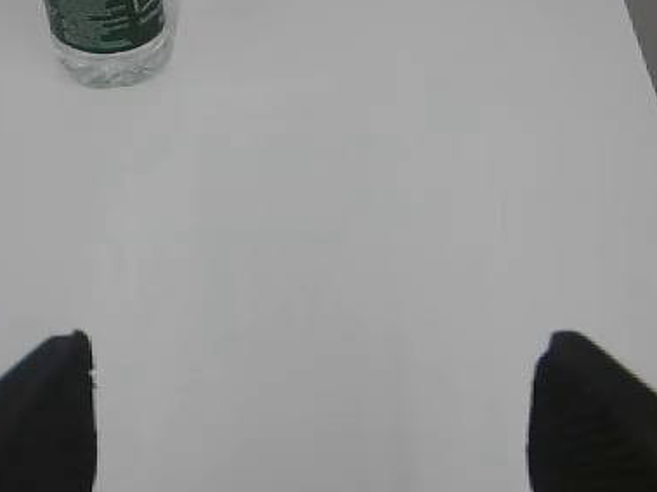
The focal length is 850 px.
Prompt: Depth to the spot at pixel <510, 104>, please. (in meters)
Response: 0.461 meters.

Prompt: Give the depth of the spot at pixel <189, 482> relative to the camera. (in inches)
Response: 13.3 inches.

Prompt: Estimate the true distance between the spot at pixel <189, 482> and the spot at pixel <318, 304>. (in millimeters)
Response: 94 millimeters.

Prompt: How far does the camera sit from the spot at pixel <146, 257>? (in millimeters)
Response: 391 millimeters.

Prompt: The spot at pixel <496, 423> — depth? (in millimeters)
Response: 360 millimeters.

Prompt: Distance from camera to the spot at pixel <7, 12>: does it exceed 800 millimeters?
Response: No.

